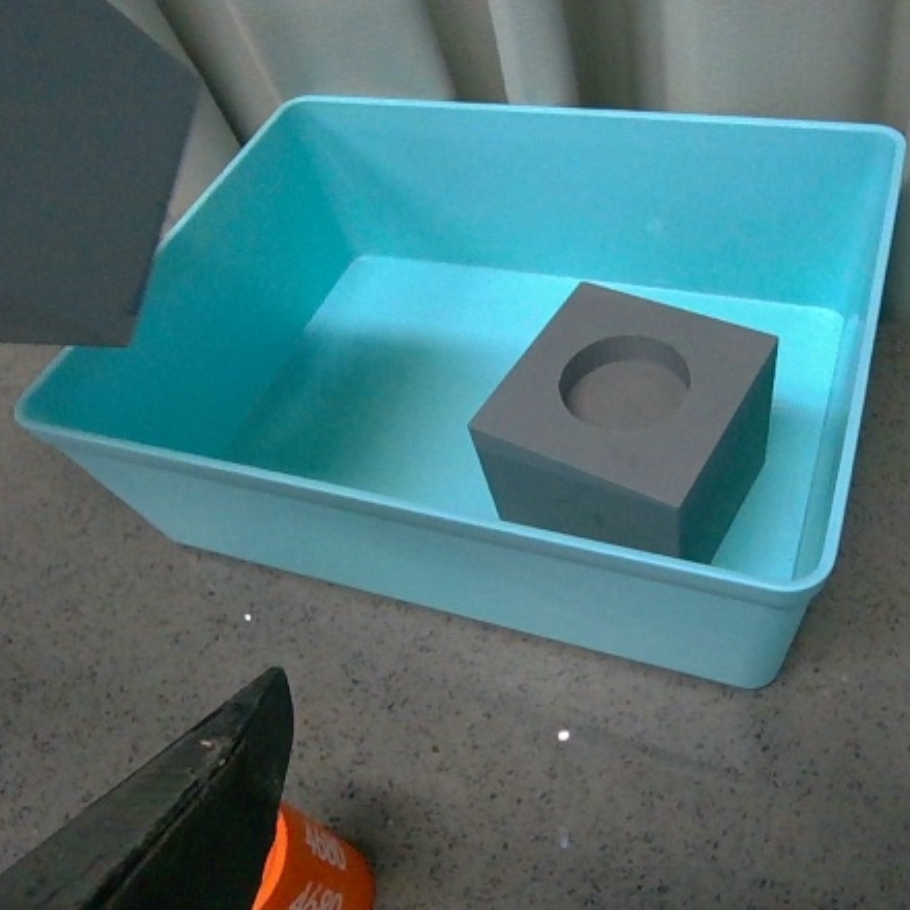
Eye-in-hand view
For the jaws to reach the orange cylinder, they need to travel 81 mm left, 165 mm down and 83 mm forward.
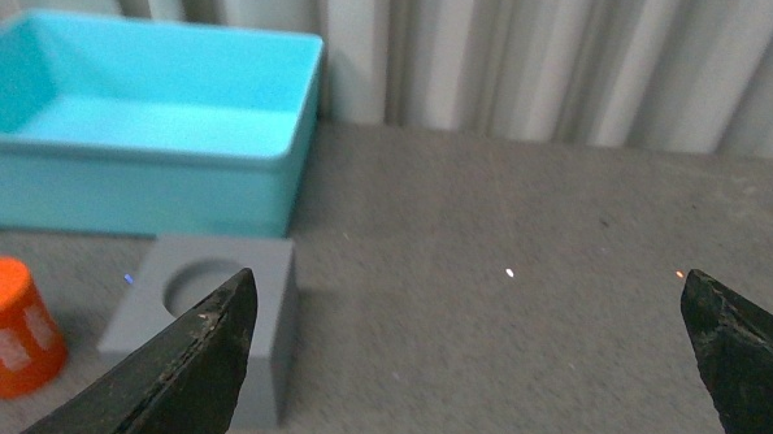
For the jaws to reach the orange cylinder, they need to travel 244 mm left, 185 mm down and 139 mm forward.
